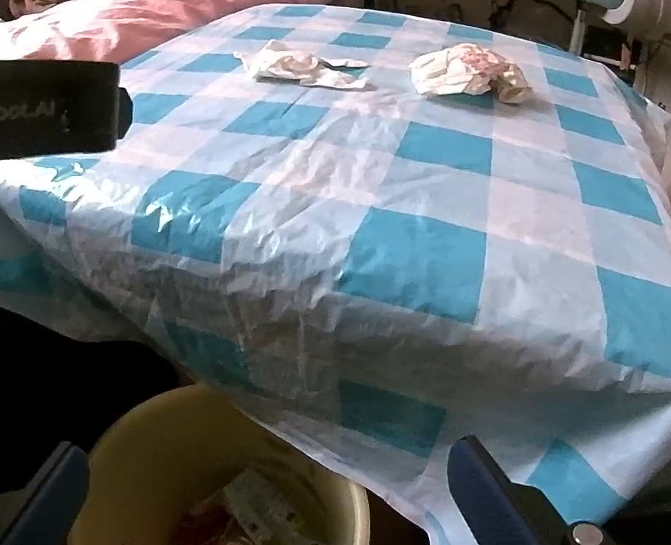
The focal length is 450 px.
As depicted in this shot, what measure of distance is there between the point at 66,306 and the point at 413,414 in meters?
0.284

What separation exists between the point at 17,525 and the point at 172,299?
0.576ft

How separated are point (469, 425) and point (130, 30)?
1.695 feet

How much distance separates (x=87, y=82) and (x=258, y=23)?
49.5cm

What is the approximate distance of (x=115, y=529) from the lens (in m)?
0.316

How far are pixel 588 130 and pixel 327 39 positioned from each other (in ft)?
0.904

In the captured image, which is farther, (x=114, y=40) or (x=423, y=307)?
(x=114, y=40)

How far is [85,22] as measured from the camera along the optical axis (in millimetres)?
427

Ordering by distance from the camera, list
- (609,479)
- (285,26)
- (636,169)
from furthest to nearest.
(285,26)
(636,169)
(609,479)

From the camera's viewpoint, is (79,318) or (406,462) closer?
(406,462)

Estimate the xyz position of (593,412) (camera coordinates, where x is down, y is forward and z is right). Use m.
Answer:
(0.054, 0.160, 0.111)

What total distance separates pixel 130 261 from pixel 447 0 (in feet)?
5.344

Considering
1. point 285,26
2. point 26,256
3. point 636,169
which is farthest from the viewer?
point 285,26

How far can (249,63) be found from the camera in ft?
1.221

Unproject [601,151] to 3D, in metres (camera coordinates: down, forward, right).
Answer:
(-0.091, 0.274, 0.194)

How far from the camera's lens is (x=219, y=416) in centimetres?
35.3

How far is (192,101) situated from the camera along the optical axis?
0.310m

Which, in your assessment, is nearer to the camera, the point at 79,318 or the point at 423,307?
the point at 423,307

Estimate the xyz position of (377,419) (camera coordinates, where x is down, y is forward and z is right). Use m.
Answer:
(0.076, 0.225, 0.023)

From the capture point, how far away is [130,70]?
0.376 metres

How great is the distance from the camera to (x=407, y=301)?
0.565ft

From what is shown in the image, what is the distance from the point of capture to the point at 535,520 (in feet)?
0.233

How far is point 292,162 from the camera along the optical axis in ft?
0.778
